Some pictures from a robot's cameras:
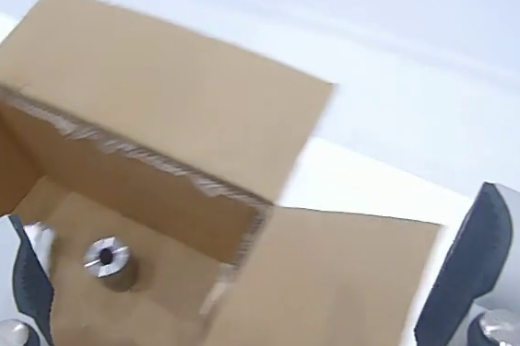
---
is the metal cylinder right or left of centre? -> left
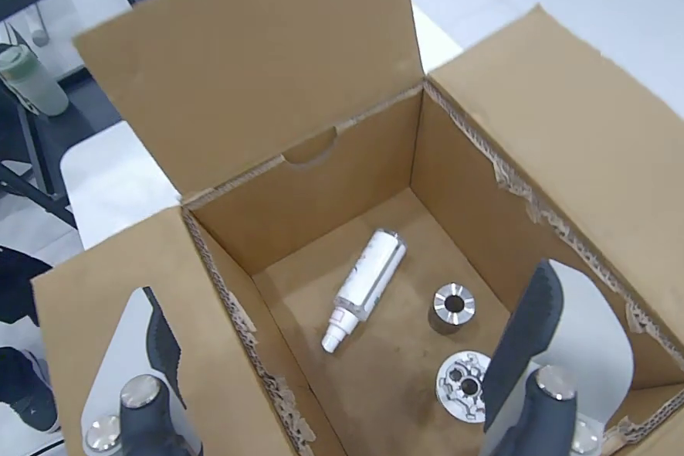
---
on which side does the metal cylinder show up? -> right
